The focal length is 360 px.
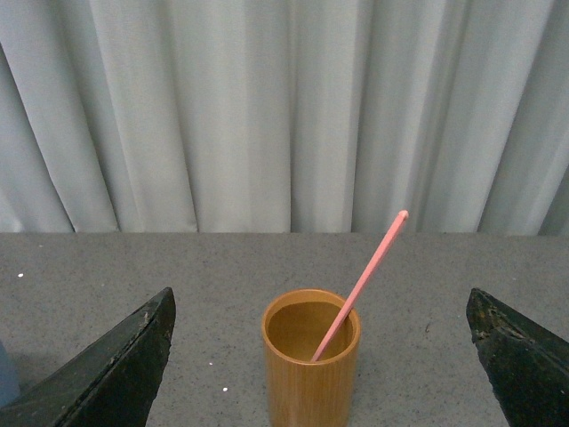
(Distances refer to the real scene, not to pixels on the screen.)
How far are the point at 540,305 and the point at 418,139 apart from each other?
11.71 inches

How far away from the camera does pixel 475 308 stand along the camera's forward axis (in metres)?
0.097

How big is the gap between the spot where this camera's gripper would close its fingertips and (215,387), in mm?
332

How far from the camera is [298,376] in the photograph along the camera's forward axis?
0.270 m

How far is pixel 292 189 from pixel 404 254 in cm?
22.8

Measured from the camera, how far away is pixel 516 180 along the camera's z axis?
649 millimetres

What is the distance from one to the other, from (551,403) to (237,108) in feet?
1.688

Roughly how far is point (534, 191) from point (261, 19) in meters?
0.558

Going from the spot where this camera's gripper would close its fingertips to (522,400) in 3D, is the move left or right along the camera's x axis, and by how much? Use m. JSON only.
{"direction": "right", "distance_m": 0.046}

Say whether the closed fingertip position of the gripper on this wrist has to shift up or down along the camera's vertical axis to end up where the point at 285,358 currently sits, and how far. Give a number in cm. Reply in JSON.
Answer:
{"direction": "down", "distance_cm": 8.3}

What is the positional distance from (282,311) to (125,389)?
24.7 centimetres

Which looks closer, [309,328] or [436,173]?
[309,328]

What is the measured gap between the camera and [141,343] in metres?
0.080

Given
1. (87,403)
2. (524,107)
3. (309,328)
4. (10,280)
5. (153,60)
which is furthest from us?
(524,107)

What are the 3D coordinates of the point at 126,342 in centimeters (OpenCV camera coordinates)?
(-3.4, 2.7, 7.6)

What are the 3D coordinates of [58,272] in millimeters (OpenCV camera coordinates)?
(-349, 85, 540)

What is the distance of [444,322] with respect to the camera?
0.457m

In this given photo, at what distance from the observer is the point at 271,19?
0.468m

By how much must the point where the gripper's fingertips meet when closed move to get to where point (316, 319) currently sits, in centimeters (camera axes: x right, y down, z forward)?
(2.1, 7.3, 23.2)

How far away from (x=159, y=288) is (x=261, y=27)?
1.277 feet

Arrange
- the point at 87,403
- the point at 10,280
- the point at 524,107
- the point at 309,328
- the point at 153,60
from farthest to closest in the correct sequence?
the point at 524,107, the point at 10,280, the point at 153,60, the point at 309,328, the point at 87,403

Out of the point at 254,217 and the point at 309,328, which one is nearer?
the point at 309,328

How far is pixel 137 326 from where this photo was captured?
0.264 feet

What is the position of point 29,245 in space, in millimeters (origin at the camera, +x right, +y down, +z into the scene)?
(-436, 47, 599)

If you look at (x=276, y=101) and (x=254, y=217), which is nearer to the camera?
(x=276, y=101)

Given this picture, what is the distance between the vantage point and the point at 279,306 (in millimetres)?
311

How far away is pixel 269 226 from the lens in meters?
0.632
